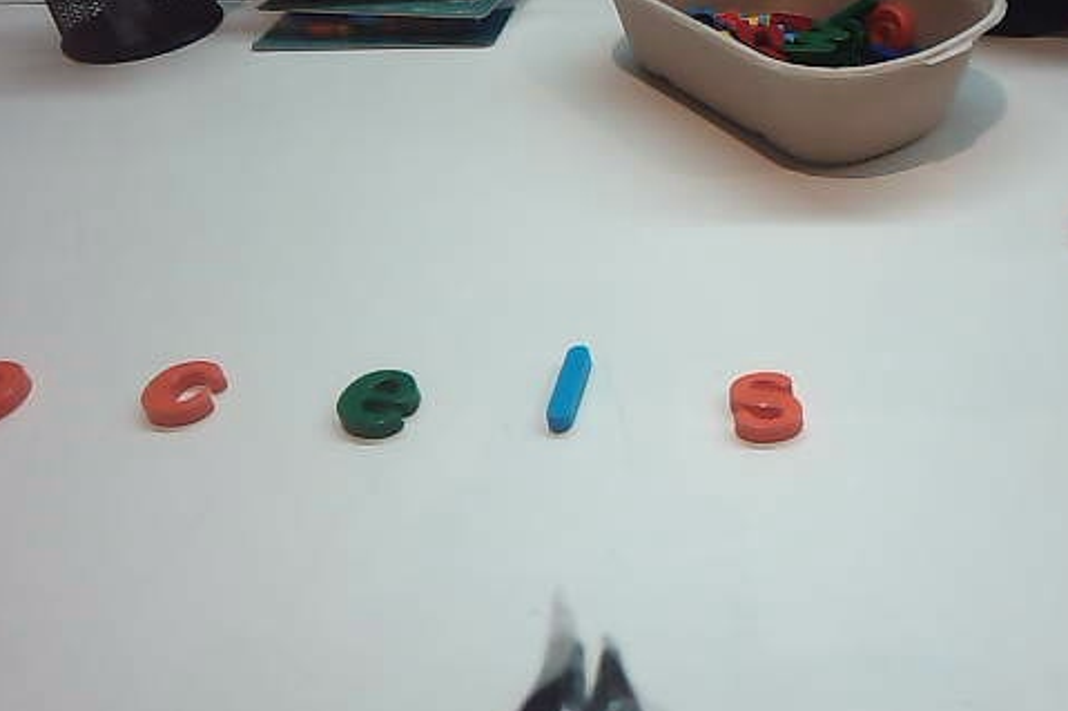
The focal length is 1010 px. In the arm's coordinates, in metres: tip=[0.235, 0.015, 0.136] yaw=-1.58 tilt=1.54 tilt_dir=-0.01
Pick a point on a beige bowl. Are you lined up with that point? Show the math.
Beige bowl: pixel (803, 39)
Where the gripper would land if lowered vertically: below the image
Gap right in the image ~ 0.051 m
Gap up in the image ~ 0.370 m
Image right, in the arm's axes = (cos(yaw), sin(yaw)) = (cos(-1.58), sin(-1.58)) = (-0.009, -1.000)
Image up, in the arm's axes = (-sin(yaw), cos(yaw)) = (1.000, -0.009)
Move = gap right * image right + gap up * image up = 0.051 * (-0.009, -1.000) + 0.370 * (1.000, -0.009) = (0.370, -0.054) m
New position = tip + move = (0.235, 0.015) + (0.370, -0.054) = (0.605, -0.039) m
Length of the move = sqrt(0.370**2 + (-0.054)**2) = 0.374 m
Lined up (within 0.02 m)? 0.374 >= 0.02, so no
